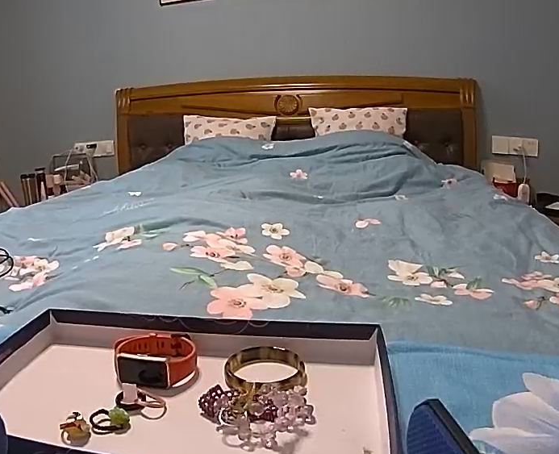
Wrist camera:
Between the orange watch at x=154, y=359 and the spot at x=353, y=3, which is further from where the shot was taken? The spot at x=353, y=3.
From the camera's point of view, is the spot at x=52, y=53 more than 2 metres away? Yes.
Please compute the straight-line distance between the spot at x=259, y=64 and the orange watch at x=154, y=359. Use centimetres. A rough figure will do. 224 centimetres.
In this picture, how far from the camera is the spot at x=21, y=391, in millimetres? 332 millimetres.
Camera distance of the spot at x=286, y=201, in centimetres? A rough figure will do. 143 centimetres.
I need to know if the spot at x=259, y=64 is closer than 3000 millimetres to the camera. Yes.
